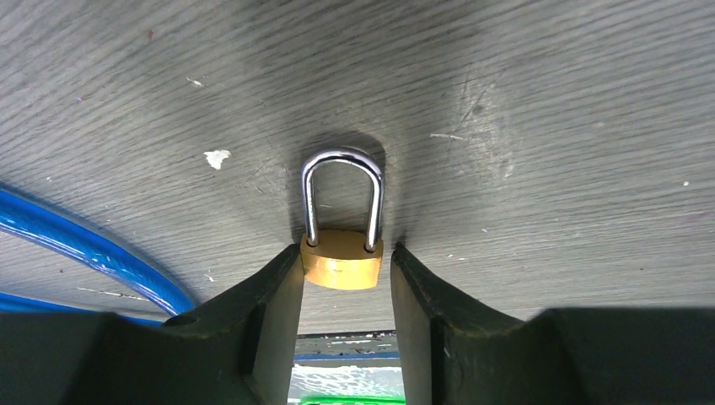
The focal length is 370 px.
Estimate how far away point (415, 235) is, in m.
0.137
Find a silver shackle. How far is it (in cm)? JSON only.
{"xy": [343, 155], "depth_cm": 9.8}
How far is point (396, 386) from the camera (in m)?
0.454
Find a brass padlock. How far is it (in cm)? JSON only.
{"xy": [341, 253], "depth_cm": 13.3}
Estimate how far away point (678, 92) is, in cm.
7.6
